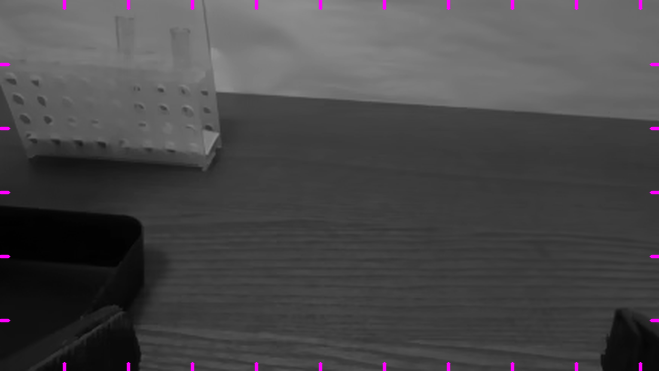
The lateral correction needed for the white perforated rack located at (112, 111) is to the left.
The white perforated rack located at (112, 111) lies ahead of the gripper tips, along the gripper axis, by 321 mm.
